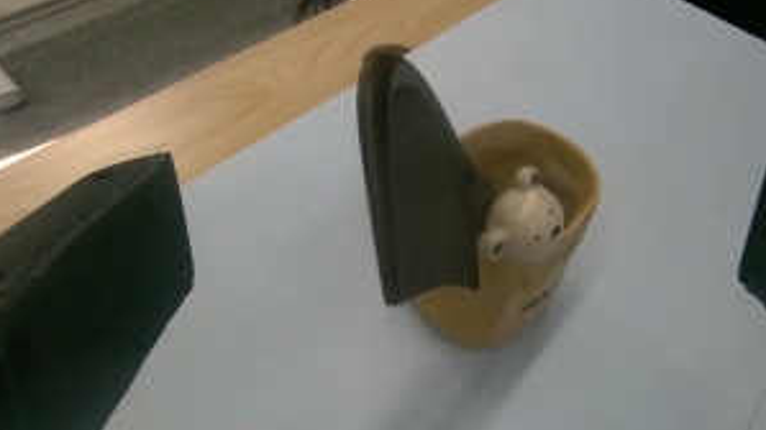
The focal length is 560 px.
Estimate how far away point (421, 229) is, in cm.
11.1
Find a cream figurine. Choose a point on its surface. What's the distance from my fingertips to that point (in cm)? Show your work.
Where the fingertips would meet: pixel (455, 201), depth: about 10.8 cm
Cream figurine: pixel (523, 216), depth: about 19.4 cm
Forward = object depth - fingertip depth = 19.4 - 10.8 = 8.6 cm
Right of the fingertips: about 2.8 cm
Down from the fingertips: about 0.1 cm
Distance = sqrt(forward^2 + right^2 + down^2) = sqrt(8.6^2 + 2.8^2 + 0.1^2) = 9.0 cm
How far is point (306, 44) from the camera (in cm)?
43.2
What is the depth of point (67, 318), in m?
0.061
